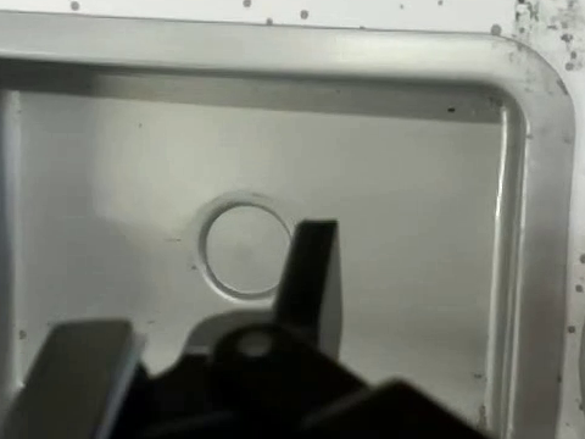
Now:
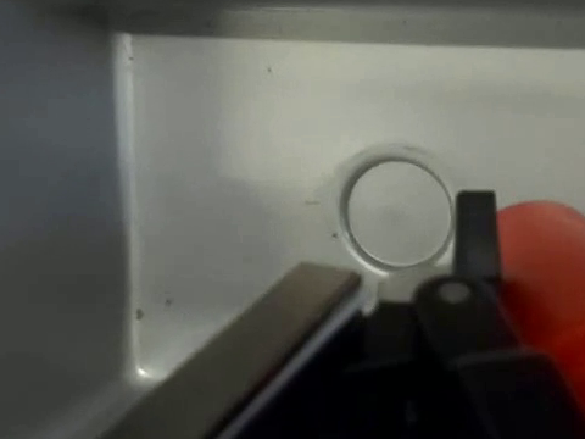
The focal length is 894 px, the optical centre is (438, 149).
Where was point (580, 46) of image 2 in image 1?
[395, 116]
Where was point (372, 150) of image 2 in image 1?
[226, 196]
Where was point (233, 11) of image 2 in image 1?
[109, 76]
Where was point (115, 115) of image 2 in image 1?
[4, 161]
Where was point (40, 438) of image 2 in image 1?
out of view
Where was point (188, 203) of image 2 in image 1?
[68, 238]
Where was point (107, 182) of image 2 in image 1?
out of view
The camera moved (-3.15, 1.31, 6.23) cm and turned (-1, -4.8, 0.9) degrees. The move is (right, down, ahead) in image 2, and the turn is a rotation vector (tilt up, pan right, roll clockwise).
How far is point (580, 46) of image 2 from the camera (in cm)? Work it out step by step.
Match in image 1: (395, 116)
Lens distortion: small
Corrected for the turn = (395, 116) rotated by (1, 4.8, -0.9) degrees = (469, 100)
Parallax in x = 469 - 580 = -111 px
Pixels from centre = 469 - 438 = 31 px
Depth = (focal length · move right - pixels from centre · move ahead) / parallax = (894 · (-3.15) - 31 · 6.23) / (-111) = (-2816.1 - 193.13) / (-111) = -3009.23 / (-111) = 27.1 cm
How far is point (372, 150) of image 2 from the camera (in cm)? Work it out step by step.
Match in image 1: (226, 196)
Lens distortion: small
Corrected for the turn = (226, 196) rotated by (1, 4.8, -0.9) degrees = (305, 182)
Parallax in x = 305 - 372 = -67 px
Pixels from centre = 305 - 438 = -133 px
Depth = (focal length · move right - pixels from centre · move ahead) / parallax = (894 · (-3.15) - (-133) · 6.23) / (-67) = (-2816.1 - (-828.59)) / (-67) = -1987.51 / (-67) = 29.7 cm
